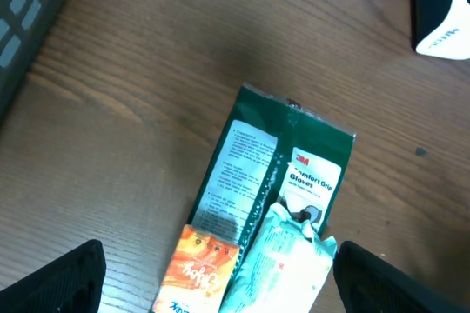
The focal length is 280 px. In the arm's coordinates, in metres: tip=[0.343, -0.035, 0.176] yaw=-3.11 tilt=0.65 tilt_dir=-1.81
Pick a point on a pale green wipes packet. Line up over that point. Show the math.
Pale green wipes packet: at (286, 266)
Going straight down, the gripper lands at: (178, 222)
Offset right in the picture ≈ 0.093 m
Offset up in the picture ≈ -0.036 m
Picture right, in the arm's axes = (cos(yaw), sin(yaw)) = (cos(-3.11), sin(-3.11)) = (-1.000, -0.032)
Picture up, in the arm's axes = (-sin(yaw), cos(yaw)) = (0.032, -1.000)
Move = offset right × picture right + offset up × picture up = 0.093 × (-1.000, -0.032) + (-0.036) × (0.032, -1.000) = (-0.094, 0.033) m
New position = tip + move = (0.343, -0.035) + (-0.094, 0.033) = (0.249, -0.002) m
Length of the move = √((-0.094)² + 0.033²) = 0.100 m
Lined up before the move (within 0.02 m)? 0.100 ≥ 0.02, so no
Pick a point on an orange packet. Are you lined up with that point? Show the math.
Orange packet: at (204, 256)
Going straight down, the gripper lands at: (178, 222)
Offset right in the picture ≈ 0.020 m
Offset up in the picture ≈ -0.025 m
Picture right, in the arm's axes = (cos(yaw), sin(yaw)) = (cos(-3.11), sin(-3.11)) = (-1.000, -0.032)
Picture up, in the arm's axes = (-sin(yaw), cos(yaw)) = (0.032, -1.000)
Move = offset right × picture right + offset up × picture up = 0.020 × (-1.000, -0.032) + (-0.025) × (0.032, -1.000) = (-0.021, 0.024) m
New position = tip + move = (0.343, -0.035) + (-0.021, 0.024) = (0.322, -0.011) m
Length of the move = √((-0.021)² + 0.024²) = 0.032 m
Lined up (within 0.02 m)? 0.032 ≥ 0.02, so no
